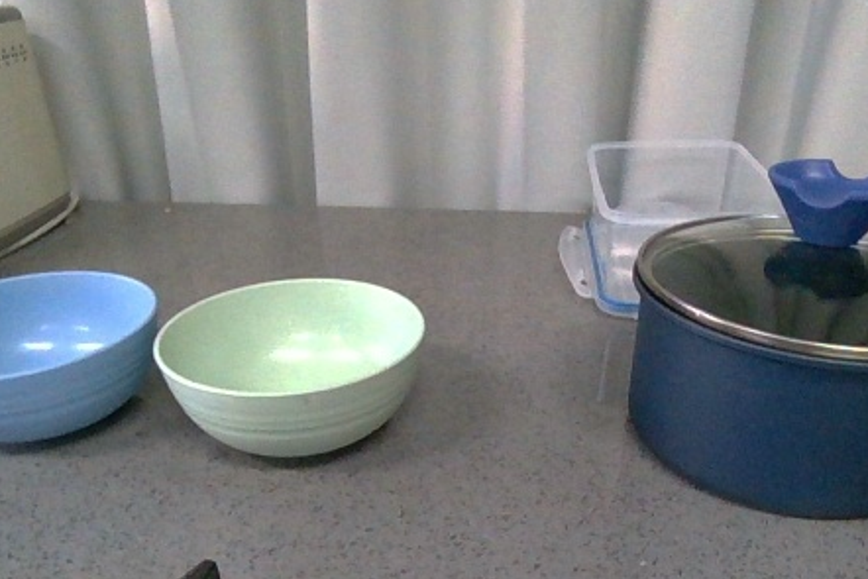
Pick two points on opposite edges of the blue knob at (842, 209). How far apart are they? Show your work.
Actual span ≈ 3.3 cm
Edge pixels: (842, 175), (842, 246)
Span in the image = 246 - 175 = 71 px
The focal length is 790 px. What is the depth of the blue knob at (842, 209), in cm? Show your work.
Distance from the camera = focal length × actual span / span in the image = 790 × 3.3 / 71 = 36.7 cm
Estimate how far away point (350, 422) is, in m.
0.367
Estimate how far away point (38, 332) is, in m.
0.462
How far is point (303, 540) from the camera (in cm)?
34.1
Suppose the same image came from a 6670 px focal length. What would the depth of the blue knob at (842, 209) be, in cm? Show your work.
Distance from the camera = focal length × actual span / span in the image = 6670 × 3.3 / 71 = 310.0 cm
